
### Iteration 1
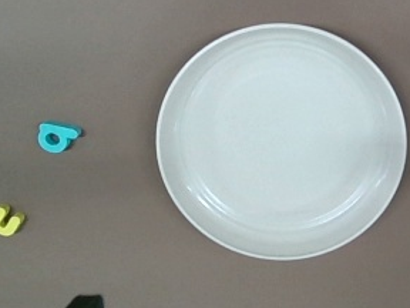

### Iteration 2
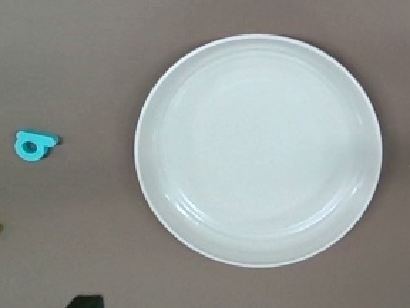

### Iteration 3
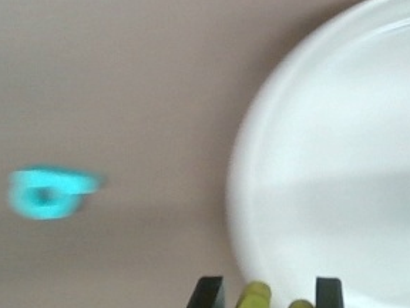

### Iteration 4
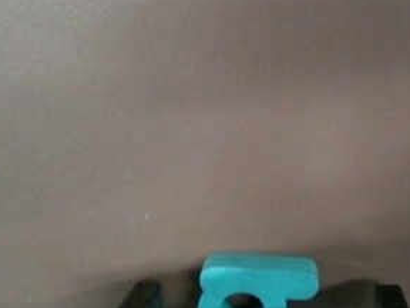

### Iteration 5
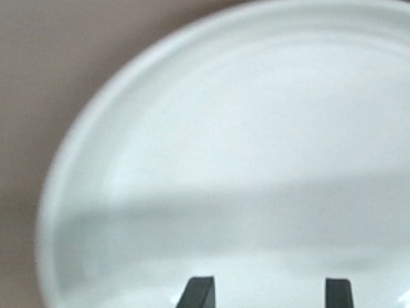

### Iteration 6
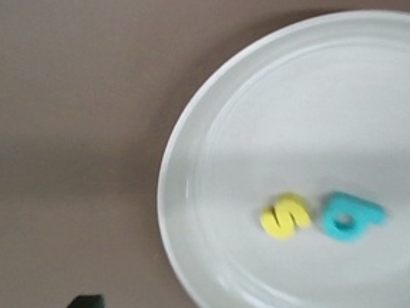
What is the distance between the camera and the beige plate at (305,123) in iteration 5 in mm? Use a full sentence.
The depth of the beige plate at (305,123) in iteration 5 is 208 millimetres.
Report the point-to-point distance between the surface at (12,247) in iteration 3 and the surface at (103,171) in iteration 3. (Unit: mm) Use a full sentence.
The distance from the surface at (12,247) in iteration 3 to the surface at (103,171) in iteration 3 is 62 millimetres.
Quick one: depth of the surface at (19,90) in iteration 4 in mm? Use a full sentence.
The range from the camera to the surface at (19,90) in iteration 4 is 151 millimetres.
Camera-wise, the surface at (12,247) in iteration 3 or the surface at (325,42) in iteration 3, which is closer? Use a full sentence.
The surface at (12,247) in iteration 3 and the surface at (325,42) in iteration 3 differ in depth, and the closer of them is the surface at (325,42) in iteration 3.
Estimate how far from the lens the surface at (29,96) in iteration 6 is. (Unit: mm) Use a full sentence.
The camera is separated from the surface at (29,96) in iteration 6 by 287 millimetres.
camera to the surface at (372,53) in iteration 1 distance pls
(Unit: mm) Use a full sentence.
The distance between the lens and the surface at (372,53) in iteration 1 is 420 millimetres.
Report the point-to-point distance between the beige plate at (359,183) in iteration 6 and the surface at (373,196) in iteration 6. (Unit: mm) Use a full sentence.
The beige plate at (359,183) in iteration 6 and the surface at (373,196) in iteration 6 are 11 millimetres apart.
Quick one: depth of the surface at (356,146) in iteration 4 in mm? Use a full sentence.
The distance between the lens and the surface at (356,146) in iteration 4 is 143 millimetres.
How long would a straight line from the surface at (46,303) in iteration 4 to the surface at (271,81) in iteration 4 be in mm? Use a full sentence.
The straight-line distance between the surface at (46,303) in iteration 4 and the surface at (271,81) in iteration 4 is 90 millimetres.
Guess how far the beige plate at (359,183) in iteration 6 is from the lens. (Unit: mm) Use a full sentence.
The estimated depth of the beige plate at (359,183) in iteration 6 from the camera is 285 millimetres.
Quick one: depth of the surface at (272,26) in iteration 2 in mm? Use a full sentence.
Relative to the camera, the surface at (272,26) in iteration 2 sits at a depth of 434 millimetres.
